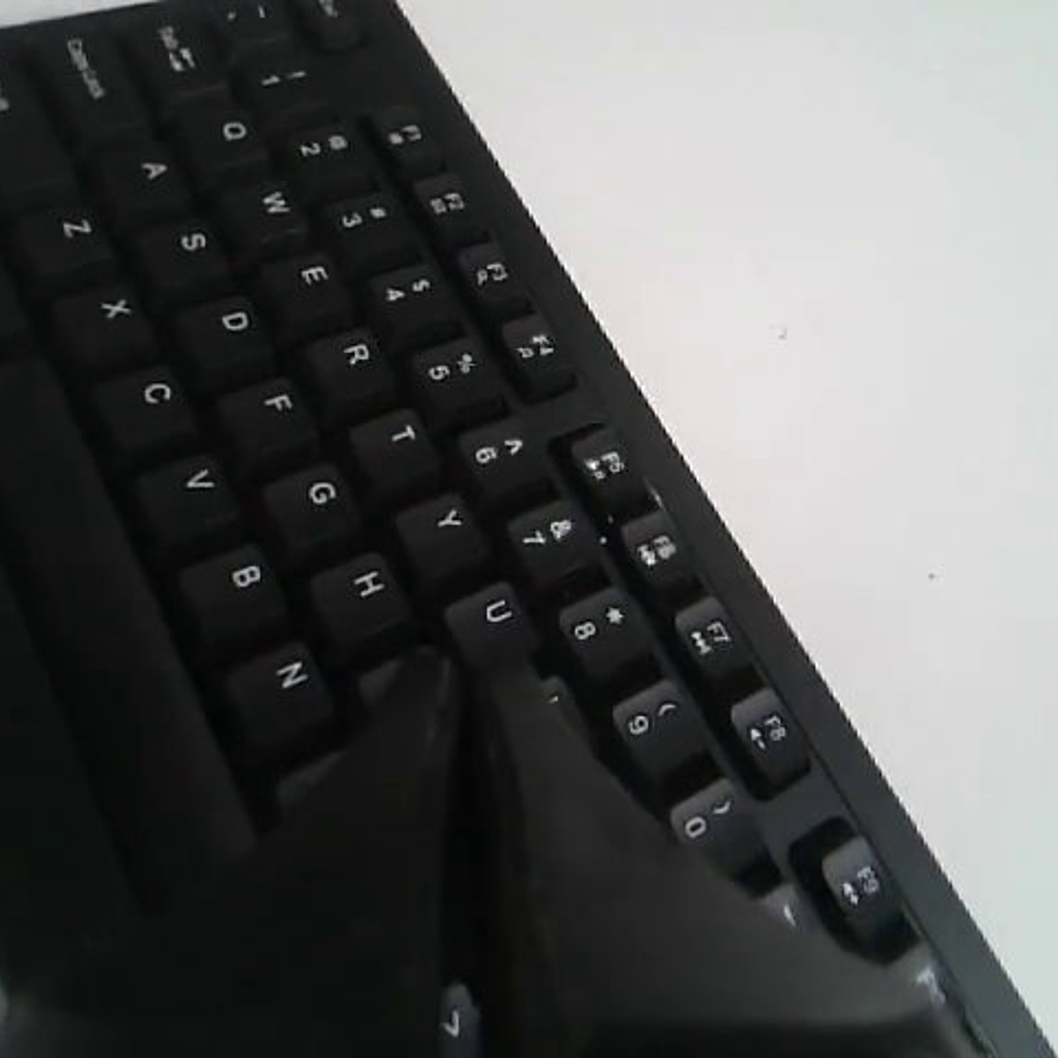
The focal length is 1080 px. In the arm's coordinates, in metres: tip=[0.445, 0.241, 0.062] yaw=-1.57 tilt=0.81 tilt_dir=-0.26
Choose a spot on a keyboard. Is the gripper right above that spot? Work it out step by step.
Keyboard: pixel (214, 391)
Spot straight below the gripper: (329, 852)
Error right in the picture ≈ -0.029 m
Error up in the picture ≈ 0.079 m
Picture right, in the arm's axes = (cos(yaw), sin(yaw)) = (cos(-1.57), sin(-1.57)) = (0.001, -1.000)
Picture up, in the arm's axes = (-sin(yaw), cos(yaw)) = (1.000, 0.001)
Move = error right × picture right + error up × picture up = -0.029 × (0.001, -1.000) + 0.079 × (1.000, 0.001) = (0.079, 0.029) m
Goal = tip + move = (0.445, 0.241) + (0.079, 0.029) = (0.524, 0.270) m
Distance to move = √(0.079² + 0.029²) = 0.084 m
Lined up (within 0.02 m)? 0.084 ≥ 0.02, so no
